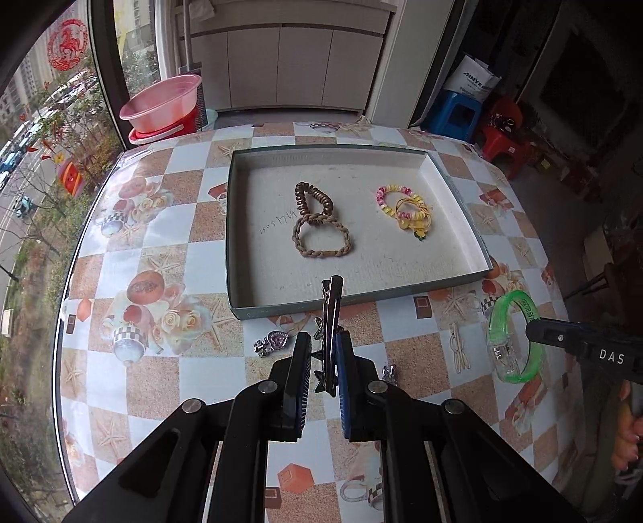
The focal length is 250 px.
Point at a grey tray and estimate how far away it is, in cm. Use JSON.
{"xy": [257, 310], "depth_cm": 20.3}
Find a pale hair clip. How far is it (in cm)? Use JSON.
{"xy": [458, 350], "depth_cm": 23.6}
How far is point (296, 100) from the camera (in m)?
1.28
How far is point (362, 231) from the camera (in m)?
0.28
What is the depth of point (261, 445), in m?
0.05
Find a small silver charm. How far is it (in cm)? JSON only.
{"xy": [389, 372], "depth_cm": 21.5}
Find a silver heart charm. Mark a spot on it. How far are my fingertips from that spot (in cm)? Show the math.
Where the fingertips would meet: pixel (323, 339), depth ≈ 13.1 cm
Silver heart charm: pixel (271, 342), depth ≈ 21.5 cm
Ahead = object depth - fingertip depth = 21.5 - 13.1 = 8.4 cm
Right of the fingertips ≈ -4.7 cm
Down from the fingertips ≈ 2.6 cm
Straight-line distance = √(ahead² + right² + down²) = √(8.4² + (-4.7)² + 2.6²) = 10.0 cm
